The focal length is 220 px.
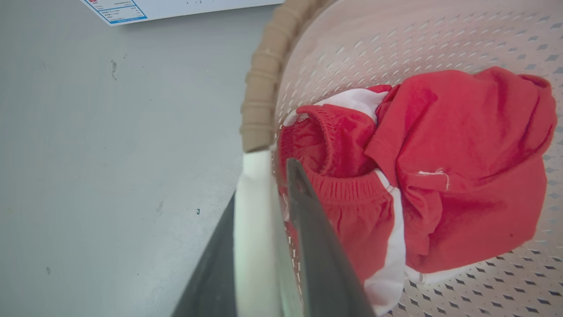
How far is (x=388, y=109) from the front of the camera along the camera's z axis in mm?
212
